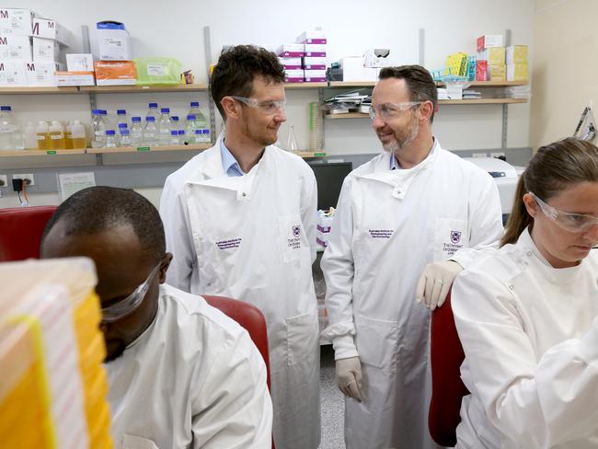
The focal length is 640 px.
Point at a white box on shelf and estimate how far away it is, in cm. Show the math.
Pixel: (51, 30)
Opposite edges: (33, 23), (72, 40)
Span in pixels = √((72 − 33)² + (40 − 23)²) = 43 px
Actual span ≈ 17.5 cm
Depth = focal length × actual span / span in pixels = 640 × 17.5 / 43 = 260.5 cm
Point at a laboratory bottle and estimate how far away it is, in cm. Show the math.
Pixel: (97, 129)
Opposite edges: (97, 109), (98, 147)
Span in pixels = √((98 − 97)² + (147 − 109)²) = 38 px
Actual span ≈ 17.0 cm
Depth = focal length × actual span / span in pixels = 640 × 17.0 / 38 = 286.3 cm
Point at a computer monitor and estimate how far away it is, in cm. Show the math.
Pixel: (329, 181)
Opposite edges: (322, 209), (336, 162)
Span in pixels = √((336 − 322)² + (209 − 162)²) = 49 px
Actual span ≈ 22.2 cm
Depth = focal length × actual span / span in pixels = 640 × 22.2 / 49 = 290.0 cm
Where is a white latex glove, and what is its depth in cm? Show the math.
Pixel: (436, 282)
Opposite edges: (423, 302), (452, 260)
Span in pixels = √((452 − 423)² + (302 − 260)²) = 51 px
Actual span ≈ 13.3 cm
Depth = focal length × actual span / span in pixels = 640 × 13.3 / 51 = 166.9 cm
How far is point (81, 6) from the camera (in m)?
2.858
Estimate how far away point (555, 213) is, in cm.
152.0
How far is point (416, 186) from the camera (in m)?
1.933
